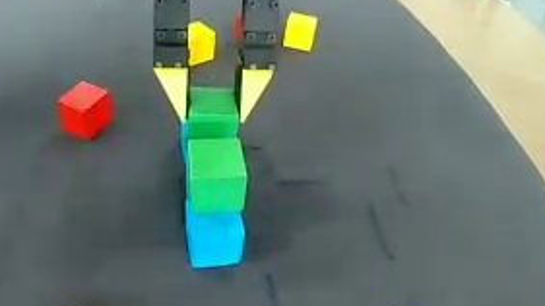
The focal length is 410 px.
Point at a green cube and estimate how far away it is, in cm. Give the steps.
Pixel: (214, 159)
Edges: (215, 141), (218, 212)
Span in pixels = sqrt((218 - 215)**2 + (212 - 141)**2) = 71 px
Physical span ~ 4.0 cm
Distance from the camera = focal length * physical span / span in pixels = 410 * 4.0 / 71 = 23.1 cm
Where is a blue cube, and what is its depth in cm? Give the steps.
Pixel: (214, 233)
Edges: (187, 234), (245, 234)
Span in pixels = 245 - 187 = 58 px
Physical span ~ 3.2 cm
Distance from the camera = focal length * physical span / span in pixels = 410 * 3.2 / 58 = 22.6 cm
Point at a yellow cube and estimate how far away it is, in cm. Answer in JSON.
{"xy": [301, 28], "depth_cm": 41.3}
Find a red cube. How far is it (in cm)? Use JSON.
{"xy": [86, 107], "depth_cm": 28.3}
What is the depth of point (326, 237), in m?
0.265
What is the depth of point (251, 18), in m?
0.226
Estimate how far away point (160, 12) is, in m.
0.216
